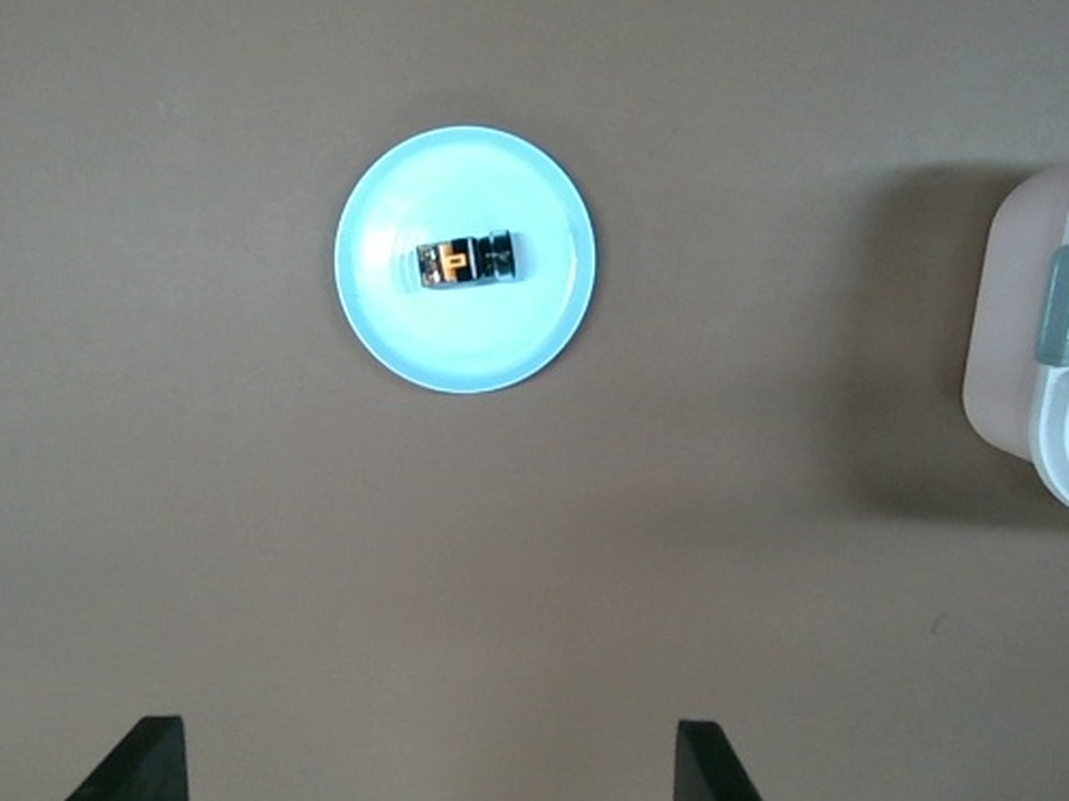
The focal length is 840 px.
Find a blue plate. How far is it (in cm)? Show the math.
Location: (456, 183)
Edges: (464, 127), (464, 391)
Apparent size = 391 − 127 = 264 px
Actual size ≈ 18.4 cm
Depth = focal length × actual size / apparent size = 840 × 18.4 / 264 = 58.5 cm
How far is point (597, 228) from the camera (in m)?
0.598
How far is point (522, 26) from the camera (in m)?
0.575
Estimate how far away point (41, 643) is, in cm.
67.6
